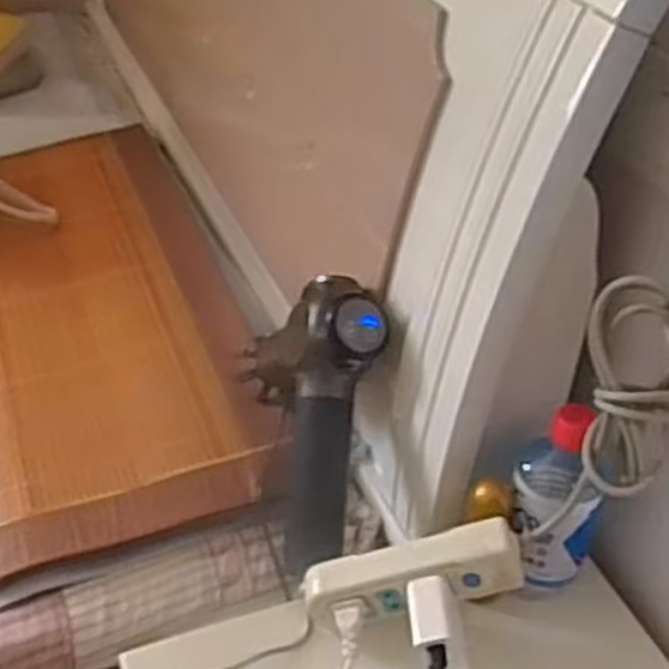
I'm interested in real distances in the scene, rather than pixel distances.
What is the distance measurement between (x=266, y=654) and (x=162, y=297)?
50.0 cm

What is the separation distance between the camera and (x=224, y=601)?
0.848 meters

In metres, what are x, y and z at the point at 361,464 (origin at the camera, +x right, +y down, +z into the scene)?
(0.026, 0.131, 0.952)

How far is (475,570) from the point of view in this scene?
0.731 m

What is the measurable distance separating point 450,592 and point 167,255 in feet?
2.086

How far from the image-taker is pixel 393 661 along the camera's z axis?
2.395ft

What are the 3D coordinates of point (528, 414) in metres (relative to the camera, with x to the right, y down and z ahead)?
(0.162, 0.067, 0.801)

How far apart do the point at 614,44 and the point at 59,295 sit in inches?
30.08

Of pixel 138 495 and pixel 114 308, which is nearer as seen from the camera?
pixel 138 495

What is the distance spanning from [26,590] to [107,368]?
10.78 inches

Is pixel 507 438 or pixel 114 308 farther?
pixel 114 308

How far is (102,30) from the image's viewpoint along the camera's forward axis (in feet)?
6.534

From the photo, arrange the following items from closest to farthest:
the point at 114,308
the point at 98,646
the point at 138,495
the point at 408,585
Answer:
the point at 408,585
the point at 98,646
the point at 138,495
the point at 114,308

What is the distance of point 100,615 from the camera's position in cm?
81.9

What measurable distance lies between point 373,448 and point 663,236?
15.14 inches

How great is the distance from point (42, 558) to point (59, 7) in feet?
4.880

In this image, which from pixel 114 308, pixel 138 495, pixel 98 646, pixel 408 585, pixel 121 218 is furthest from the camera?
pixel 121 218

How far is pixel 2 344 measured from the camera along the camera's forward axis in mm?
1065

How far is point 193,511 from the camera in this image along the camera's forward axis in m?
0.893

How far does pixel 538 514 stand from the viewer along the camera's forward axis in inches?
29.50

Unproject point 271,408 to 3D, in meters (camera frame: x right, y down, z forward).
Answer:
(-0.066, 0.076, 0.978)

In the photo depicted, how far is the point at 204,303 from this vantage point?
1.126 metres
